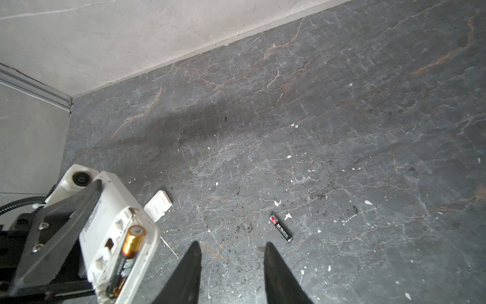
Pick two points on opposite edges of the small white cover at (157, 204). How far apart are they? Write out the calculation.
Actual size ≈ 3.9 cm
Edges: (151, 198), (165, 212)
Size in pixels = √((165 - 151)² + (212 - 198)²) = 20 px
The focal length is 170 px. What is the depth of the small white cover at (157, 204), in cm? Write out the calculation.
Distance from the camera = focal length · actual size / size in pixels = 170 · 3.9 / 20 = 33.1 cm
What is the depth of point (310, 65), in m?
0.31
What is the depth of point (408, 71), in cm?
26.2
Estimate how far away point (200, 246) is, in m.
0.30
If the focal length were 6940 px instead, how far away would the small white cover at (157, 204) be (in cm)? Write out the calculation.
Distance from the camera = focal length · actual size / size in pixels = 6940 · 3.9 / 20 = 1353.3 cm
